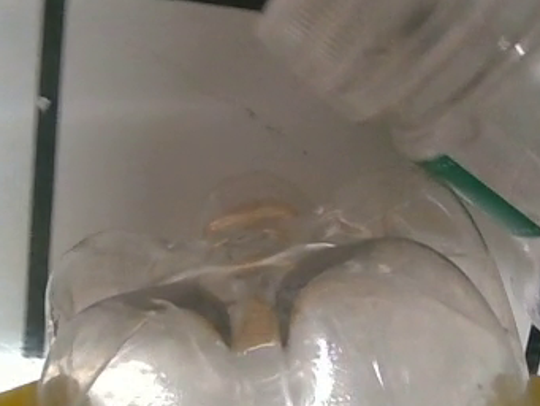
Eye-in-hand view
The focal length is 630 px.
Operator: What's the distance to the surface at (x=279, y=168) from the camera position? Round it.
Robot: 11 cm
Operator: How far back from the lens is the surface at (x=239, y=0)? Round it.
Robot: 11 cm
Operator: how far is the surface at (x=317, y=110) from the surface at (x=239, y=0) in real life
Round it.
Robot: 2 cm
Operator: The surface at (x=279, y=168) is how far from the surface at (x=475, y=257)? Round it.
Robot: 4 cm
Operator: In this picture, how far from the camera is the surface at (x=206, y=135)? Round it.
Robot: 11 cm
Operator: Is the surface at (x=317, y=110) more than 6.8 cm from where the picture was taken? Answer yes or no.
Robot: yes
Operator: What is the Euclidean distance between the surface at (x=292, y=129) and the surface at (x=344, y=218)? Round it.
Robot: 2 cm
